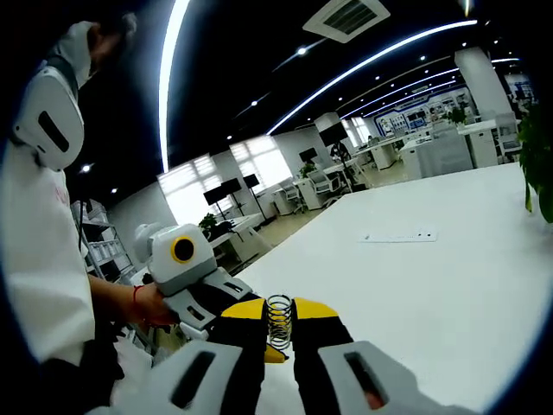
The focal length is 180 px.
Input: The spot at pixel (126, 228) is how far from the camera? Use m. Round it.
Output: 3.34 m
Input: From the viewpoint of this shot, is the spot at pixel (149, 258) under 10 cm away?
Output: Nope
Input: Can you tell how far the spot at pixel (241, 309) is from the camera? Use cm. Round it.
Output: 9 cm
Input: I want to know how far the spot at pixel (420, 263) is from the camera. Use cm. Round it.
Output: 34 cm
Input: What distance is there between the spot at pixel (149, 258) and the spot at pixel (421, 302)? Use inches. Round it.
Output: 18 in
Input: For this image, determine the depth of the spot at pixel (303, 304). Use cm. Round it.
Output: 10 cm
